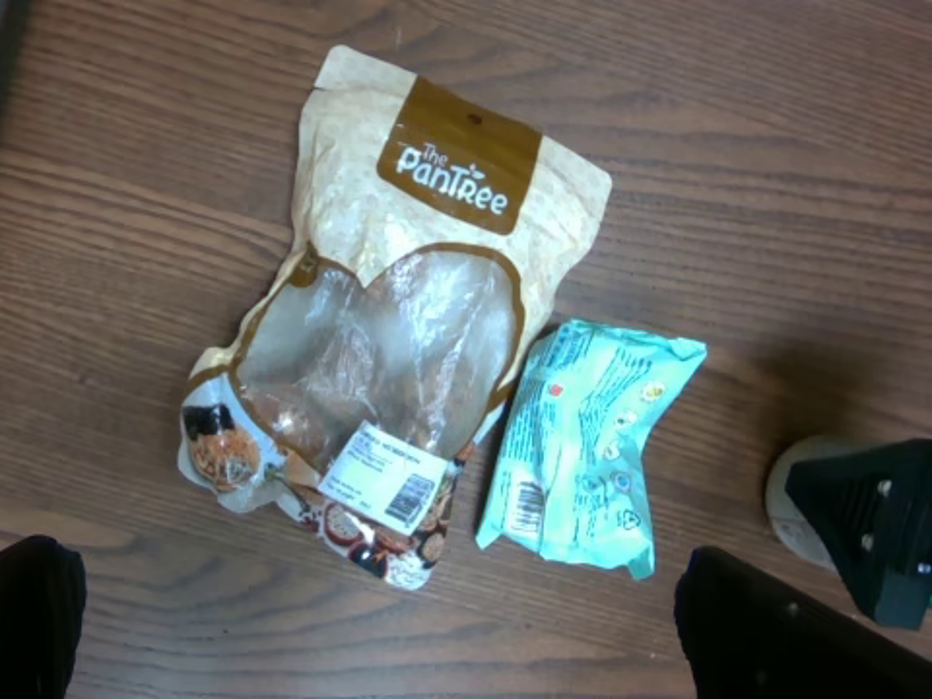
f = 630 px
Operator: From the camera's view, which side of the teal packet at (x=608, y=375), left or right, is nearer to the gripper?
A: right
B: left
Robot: B: left
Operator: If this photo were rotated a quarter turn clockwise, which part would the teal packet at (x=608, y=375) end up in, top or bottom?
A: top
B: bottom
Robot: B: bottom
